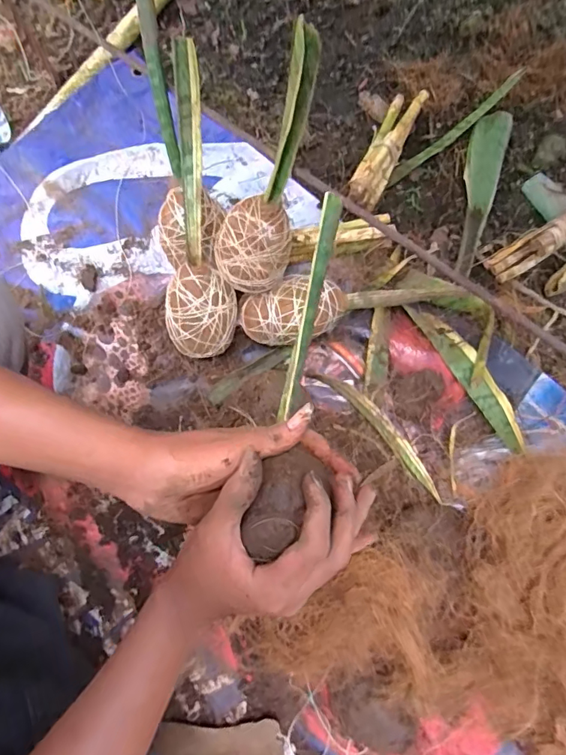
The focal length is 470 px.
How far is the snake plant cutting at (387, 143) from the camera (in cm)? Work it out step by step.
Opposite edges: (423, 90), (362, 207)
True size ≈ 14.6 cm
Size in pixels = √((423 - 362)² + (207 - 90)²) = 132 px
Distance from the camera = focal length × true size / size in pixels = 470 × 14.6 / 132 = 52.0 cm
